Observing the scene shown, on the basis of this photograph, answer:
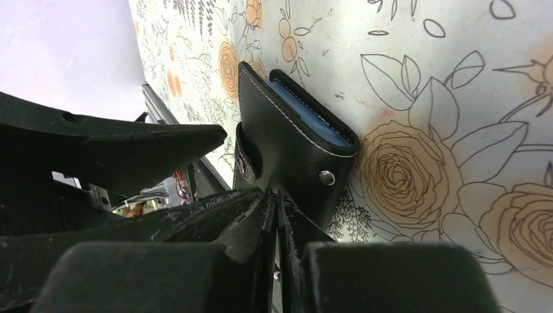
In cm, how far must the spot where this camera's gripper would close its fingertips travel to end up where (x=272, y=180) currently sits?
0.8

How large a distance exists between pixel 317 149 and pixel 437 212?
0.045 m

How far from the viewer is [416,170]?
0.092 metres

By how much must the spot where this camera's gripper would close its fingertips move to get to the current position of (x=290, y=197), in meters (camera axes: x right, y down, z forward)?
(0.006, -0.002, -0.023)

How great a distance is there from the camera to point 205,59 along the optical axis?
239mm

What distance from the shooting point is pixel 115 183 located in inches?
6.35

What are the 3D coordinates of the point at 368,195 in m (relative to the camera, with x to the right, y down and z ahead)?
(0.036, 0.014, 0.114)

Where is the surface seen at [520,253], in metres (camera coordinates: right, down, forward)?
(0.062, 0.024, 0.072)

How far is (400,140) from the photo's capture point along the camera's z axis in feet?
0.308

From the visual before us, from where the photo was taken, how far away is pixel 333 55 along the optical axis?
4.33 inches

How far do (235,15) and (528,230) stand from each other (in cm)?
17.3

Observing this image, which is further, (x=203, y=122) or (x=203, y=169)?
(x=203, y=169)

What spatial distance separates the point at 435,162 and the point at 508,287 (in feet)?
0.126

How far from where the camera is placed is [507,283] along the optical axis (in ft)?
0.251

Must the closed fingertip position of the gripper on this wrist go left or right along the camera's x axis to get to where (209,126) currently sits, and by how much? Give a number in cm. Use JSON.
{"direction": "left", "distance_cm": 4.2}

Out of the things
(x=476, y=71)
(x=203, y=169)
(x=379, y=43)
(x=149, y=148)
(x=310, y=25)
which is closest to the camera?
(x=476, y=71)

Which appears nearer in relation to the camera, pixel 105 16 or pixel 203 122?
pixel 203 122

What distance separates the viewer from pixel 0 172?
0.372ft

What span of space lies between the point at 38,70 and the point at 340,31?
2.299 ft

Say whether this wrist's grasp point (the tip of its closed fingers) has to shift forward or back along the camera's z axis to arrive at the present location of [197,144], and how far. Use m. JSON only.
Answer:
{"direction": "forward", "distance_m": 0.021}

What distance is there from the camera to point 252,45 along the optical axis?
6.41 inches

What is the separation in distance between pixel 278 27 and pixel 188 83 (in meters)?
0.197

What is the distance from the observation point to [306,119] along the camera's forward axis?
4.65 inches

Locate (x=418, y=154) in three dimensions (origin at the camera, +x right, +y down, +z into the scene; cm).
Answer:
(4.4, -0.2, 9.0)

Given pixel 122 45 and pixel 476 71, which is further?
pixel 122 45

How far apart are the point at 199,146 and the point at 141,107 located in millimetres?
623

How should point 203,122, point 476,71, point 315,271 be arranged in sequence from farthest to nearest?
point 203,122
point 476,71
point 315,271
